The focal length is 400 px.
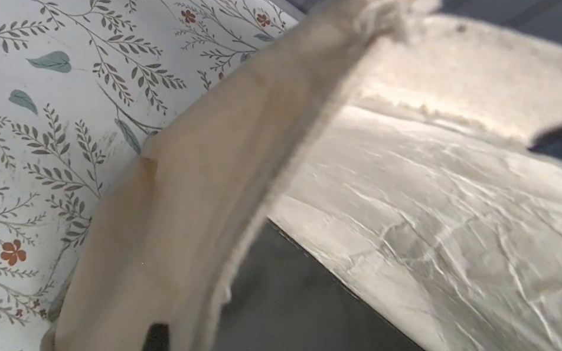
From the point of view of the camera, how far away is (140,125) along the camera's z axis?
0.983ft

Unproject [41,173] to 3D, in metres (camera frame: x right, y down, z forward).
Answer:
(-0.162, 0.001, 0.241)

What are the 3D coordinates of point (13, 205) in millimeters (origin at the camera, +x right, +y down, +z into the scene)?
(-171, 21, 225)

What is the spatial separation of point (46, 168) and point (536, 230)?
0.861 feet

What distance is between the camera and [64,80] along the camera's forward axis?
268 mm

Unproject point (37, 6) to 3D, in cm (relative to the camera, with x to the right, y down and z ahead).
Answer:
(-19.3, -12.6, 26.9)

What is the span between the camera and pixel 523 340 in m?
0.27

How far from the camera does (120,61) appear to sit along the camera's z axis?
0.30 m

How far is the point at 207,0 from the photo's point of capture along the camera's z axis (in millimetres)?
385

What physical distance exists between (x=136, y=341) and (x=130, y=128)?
0.645 ft

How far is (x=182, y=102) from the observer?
0.33 m

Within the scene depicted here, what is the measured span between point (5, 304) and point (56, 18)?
0.20 m

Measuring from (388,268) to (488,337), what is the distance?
0.06 meters

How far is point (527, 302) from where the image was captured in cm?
24.0

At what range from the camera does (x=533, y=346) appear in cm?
26.4

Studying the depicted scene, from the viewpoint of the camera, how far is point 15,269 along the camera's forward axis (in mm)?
218
